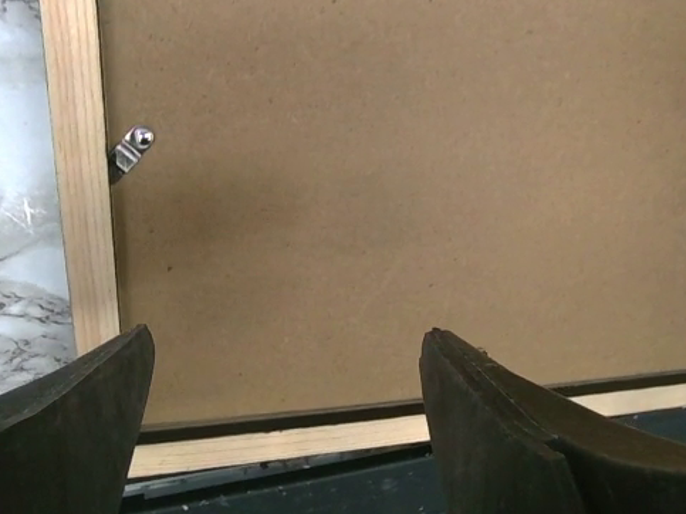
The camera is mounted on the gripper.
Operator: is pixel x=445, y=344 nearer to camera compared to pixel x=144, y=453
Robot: Yep
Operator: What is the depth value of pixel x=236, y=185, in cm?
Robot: 20.1
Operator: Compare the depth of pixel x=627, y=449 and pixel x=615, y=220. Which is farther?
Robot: pixel x=615, y=220
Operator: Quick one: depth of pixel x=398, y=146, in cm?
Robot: 20.8
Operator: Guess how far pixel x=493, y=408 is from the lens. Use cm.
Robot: 9.3
